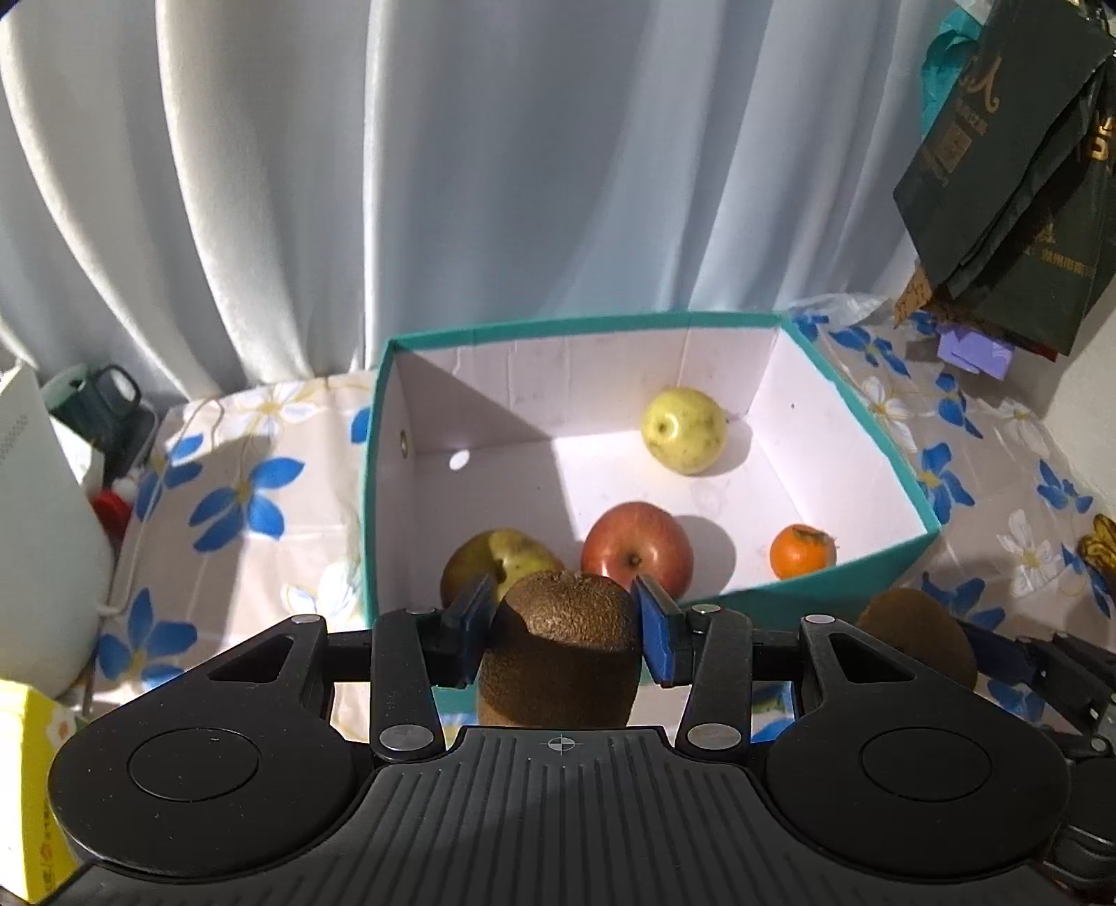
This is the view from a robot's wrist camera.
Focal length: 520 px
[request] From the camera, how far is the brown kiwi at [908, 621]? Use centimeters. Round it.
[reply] 16 centimeters.
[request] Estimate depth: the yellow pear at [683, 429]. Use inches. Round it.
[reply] 14 inches.
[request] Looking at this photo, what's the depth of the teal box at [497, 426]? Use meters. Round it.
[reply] 0.39 meters.
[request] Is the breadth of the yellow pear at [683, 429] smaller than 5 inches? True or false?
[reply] True.
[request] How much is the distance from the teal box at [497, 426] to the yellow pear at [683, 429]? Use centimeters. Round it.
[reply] 14 centimeters.
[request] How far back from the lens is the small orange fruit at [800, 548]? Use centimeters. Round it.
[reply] 30 centimeters.
